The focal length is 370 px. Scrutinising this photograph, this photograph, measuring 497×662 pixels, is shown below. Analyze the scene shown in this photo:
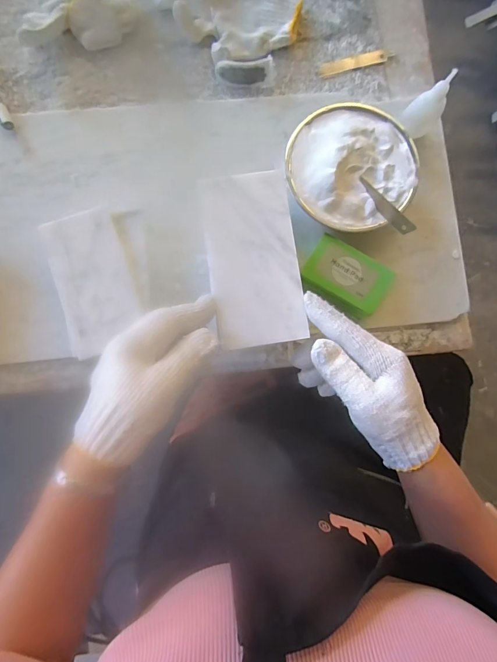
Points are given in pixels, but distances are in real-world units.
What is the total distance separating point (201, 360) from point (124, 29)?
450 millimetres

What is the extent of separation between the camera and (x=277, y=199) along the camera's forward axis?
0.324m

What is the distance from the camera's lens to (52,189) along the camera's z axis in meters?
0.443

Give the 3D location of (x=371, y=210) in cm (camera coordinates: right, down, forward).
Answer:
(13.9, -13.6, 41.2)

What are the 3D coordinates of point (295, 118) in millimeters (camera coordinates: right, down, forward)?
(58, -264, 455)

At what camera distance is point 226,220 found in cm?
31.8

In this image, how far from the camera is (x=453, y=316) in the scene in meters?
0.459

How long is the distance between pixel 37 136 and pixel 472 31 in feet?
5.450

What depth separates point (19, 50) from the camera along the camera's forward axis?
1.530ft

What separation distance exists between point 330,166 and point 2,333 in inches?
16.47

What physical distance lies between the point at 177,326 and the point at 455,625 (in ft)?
0.901

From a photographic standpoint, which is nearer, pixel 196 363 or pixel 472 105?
pixel 196 363

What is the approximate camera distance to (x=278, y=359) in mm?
444

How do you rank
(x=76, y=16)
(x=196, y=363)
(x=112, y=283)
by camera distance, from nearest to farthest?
(x=196, y=363)
(x=112, y=283)
(x=76, y=16)

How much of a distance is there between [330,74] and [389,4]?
133 millimetres

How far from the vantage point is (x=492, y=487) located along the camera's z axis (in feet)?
4.511

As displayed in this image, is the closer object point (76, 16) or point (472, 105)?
point (76, 16)

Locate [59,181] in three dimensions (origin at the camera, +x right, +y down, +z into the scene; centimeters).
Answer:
(-22.9, -18.2, 44.4)

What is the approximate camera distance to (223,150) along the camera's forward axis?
441 mm

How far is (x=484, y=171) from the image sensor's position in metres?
1.425

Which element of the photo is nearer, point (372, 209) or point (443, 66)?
point (372, 209)

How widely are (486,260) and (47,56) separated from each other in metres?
1.542

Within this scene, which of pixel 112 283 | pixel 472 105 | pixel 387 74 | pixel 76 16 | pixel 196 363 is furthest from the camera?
pixel 472 105
